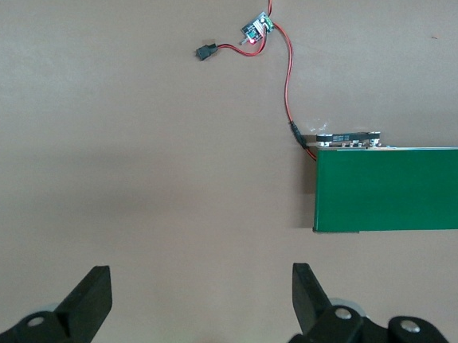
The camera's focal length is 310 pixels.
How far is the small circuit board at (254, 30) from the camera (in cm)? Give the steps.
Real size ≈ 6.4 cm
Opposite edges: (240, 42), (270, 19)
Apparent size = sqrt((270 - 240)^2 + (42 - 19)^2) = 38 px
Depth = focal length * real size / apparent size = 310 * 6.4 / 38 = 52.2 cm
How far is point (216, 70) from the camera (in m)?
0.570
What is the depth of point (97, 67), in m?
0.568
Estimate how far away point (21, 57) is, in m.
0.564
